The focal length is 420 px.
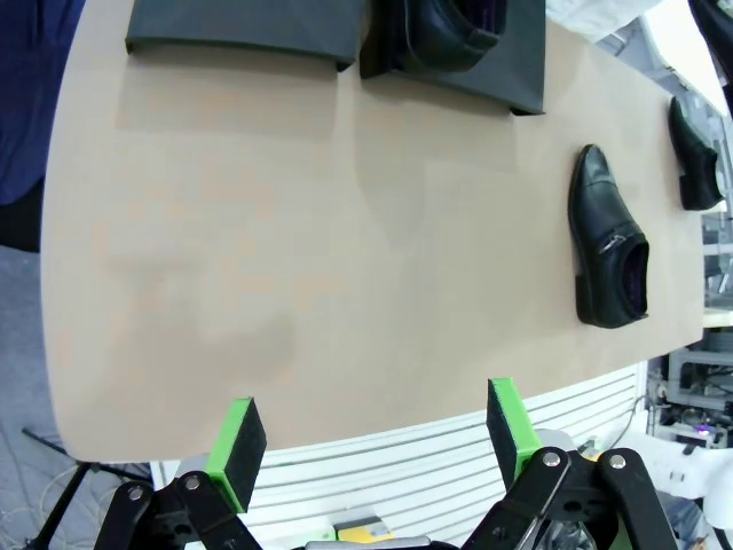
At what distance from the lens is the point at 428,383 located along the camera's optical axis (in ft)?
1.470

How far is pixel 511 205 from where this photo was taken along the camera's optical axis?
500mm

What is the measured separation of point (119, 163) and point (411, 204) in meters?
0.302

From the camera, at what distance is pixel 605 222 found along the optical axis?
1.647 ft

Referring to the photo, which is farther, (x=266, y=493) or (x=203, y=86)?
(x=266, y=493)

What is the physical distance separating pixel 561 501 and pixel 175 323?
1.126 feet

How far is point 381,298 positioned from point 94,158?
31.9 centimetres

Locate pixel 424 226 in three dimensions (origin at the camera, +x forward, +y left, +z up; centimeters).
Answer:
(44.8, -6.0, 6.1)

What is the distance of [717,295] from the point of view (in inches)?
97.53

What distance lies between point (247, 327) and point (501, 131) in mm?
390

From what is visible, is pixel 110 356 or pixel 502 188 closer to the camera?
pixel 110 356

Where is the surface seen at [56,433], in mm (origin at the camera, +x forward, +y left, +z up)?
(1002, 1012, -489)

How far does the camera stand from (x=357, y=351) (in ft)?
1.363

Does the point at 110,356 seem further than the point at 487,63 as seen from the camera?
No

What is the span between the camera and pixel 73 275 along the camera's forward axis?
30.7cm

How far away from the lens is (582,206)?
1.722 ft

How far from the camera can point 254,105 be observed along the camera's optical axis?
37.4 centimetres

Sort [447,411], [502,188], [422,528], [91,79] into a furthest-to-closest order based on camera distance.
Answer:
1. [422,528]
2. [502,188]
3. [447,411]
4. [91,79]

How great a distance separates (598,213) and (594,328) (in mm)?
178

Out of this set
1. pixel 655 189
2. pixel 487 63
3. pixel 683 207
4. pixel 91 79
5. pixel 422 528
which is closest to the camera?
pixel 91 79

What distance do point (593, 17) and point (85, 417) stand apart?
91.5 centimetres

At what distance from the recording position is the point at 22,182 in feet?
2.014

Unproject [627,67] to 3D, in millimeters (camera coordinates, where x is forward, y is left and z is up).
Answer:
(653, -530, 443)
